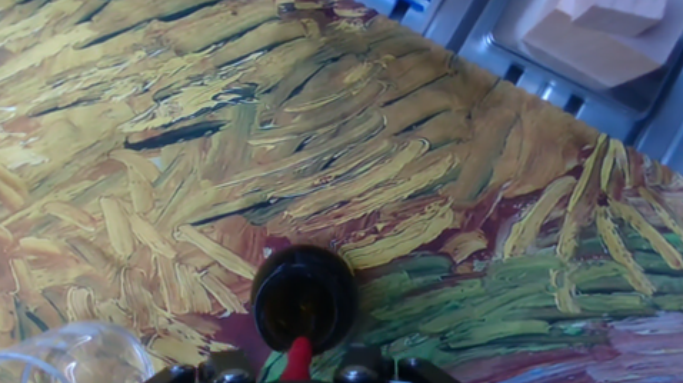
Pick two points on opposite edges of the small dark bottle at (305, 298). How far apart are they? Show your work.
True size ~ 5.2 cm
Opposite edges: (250, 296), (356, 301)
Size in pixels = sqrt((356 - 250)**2 + (301 - 296)**2) = 106 px
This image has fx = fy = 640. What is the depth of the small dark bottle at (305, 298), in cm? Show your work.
Depth = focal length * true size / size in pixels = 640 * 5.2 / 106 = 31.4 cm
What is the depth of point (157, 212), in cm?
39.9
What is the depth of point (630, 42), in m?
0.313
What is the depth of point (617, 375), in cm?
38.0
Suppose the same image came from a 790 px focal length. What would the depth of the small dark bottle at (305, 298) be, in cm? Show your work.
Depth = focal length * true size / size in pixels = 790 * 5.2 / 106 = 38.8 cm
